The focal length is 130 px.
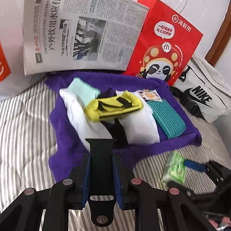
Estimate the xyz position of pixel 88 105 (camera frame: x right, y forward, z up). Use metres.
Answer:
(-0.049, 0.224, 0.018)

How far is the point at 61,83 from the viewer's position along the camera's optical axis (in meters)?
0.244

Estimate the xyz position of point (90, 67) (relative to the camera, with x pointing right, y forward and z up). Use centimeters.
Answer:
(-5.8, 28.6, 11.6)

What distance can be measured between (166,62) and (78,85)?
0.281 meters

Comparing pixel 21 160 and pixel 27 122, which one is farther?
pixel 27 122

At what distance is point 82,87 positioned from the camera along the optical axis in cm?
27.0

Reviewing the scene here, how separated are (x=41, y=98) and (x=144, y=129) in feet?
0.735

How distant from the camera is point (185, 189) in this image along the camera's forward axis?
0.530 ft

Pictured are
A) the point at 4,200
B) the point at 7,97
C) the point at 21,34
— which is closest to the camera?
the point at 4,200

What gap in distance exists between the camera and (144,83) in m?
0.376

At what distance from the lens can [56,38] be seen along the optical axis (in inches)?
7.86

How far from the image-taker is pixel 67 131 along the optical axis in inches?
6.95

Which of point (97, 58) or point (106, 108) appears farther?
point (97, 58)

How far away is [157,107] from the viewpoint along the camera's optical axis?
313 millimetres

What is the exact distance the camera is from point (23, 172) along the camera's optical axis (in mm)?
142

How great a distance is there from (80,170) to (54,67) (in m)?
0.210

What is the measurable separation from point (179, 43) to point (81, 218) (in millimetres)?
487
